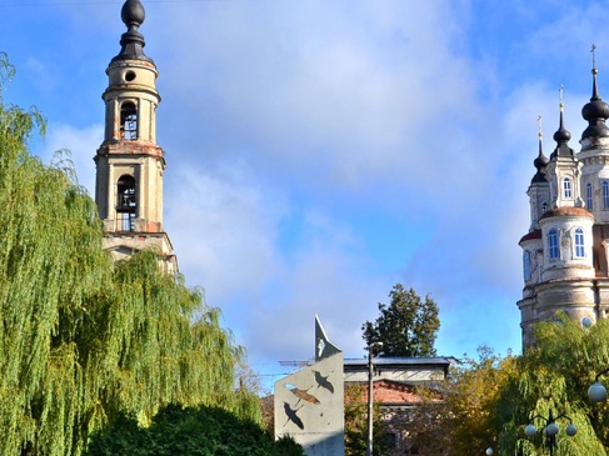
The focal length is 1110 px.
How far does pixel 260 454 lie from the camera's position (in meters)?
16.4

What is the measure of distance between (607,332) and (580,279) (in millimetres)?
23094

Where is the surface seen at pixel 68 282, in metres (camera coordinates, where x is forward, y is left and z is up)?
(24.72, 5.12, -1.21)

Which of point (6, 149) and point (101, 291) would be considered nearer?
point (6, 149)

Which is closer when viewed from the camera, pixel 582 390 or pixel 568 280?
pixel 582 390

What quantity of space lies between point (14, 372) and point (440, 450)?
4316 cm

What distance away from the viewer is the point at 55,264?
901 inches

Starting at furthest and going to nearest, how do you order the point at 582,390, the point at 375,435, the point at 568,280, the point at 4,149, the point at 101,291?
the point at 568,280 → the point at 375,435 → the point at 582,390 → the point at 101,291 → the point at 4,149

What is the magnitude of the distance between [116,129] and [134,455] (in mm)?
43897

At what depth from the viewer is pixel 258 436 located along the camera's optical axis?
16761mm

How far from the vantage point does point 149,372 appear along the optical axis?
2803cm

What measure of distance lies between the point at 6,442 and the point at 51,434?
147 centimetres

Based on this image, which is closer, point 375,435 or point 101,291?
point 101,291

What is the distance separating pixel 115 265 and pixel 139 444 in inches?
659

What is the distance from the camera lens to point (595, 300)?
253ft

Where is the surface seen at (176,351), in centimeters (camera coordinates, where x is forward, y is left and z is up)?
(3106, 350, -343)

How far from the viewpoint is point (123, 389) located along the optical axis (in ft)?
84.7

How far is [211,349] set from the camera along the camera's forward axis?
3627 cm

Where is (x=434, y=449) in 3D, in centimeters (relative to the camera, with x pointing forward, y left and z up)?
(6204, -733, -1251)

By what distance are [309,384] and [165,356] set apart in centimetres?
419

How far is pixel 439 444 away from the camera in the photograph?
6131 cm

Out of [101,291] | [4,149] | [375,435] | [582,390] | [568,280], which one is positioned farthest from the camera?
[568,280]

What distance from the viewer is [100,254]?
27051 mm
